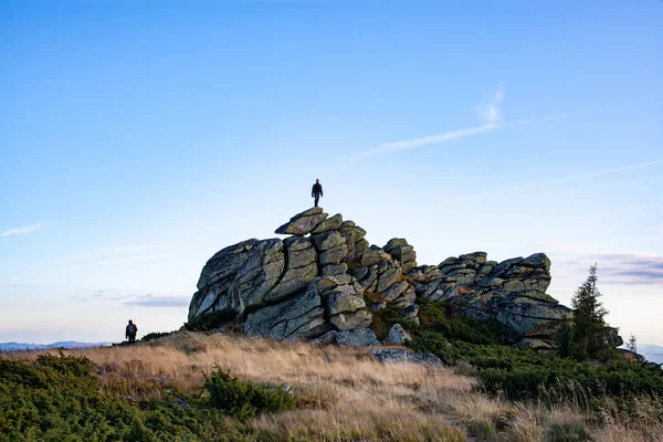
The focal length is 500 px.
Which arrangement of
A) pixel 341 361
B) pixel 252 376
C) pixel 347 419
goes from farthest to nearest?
1. pixel 341 361
2. pixel 252 376
3. pixel 347 419

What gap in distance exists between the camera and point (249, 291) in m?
33.7

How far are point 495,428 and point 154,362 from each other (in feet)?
42.0

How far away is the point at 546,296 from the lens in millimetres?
35062

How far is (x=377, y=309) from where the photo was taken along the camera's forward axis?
3303cm

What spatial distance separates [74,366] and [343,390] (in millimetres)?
7546

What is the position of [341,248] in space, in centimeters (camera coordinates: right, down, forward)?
(77, 198, 3634)

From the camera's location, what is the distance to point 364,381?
17516 mm

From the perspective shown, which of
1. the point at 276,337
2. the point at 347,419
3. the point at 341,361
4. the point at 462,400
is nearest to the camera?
the point at 347,419

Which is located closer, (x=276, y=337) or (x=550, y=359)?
(x=550, y=359)

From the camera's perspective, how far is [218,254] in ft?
132

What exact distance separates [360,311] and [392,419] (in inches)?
844

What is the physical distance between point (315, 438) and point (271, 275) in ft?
83.6

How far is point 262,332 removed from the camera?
31.3m

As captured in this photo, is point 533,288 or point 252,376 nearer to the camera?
point 252,376

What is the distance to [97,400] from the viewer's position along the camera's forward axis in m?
10.6

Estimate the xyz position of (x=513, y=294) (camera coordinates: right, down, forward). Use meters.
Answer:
(13.18, 5.33, 35.97)

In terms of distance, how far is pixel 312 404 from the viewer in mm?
11727

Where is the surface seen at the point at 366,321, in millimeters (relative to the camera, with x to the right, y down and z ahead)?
(2167, 6225, 30875)

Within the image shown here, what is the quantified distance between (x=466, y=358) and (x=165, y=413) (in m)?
18.0

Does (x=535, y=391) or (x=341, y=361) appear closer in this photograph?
(x=535, y=391)

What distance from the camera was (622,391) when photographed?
12.6m

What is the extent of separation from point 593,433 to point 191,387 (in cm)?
1018
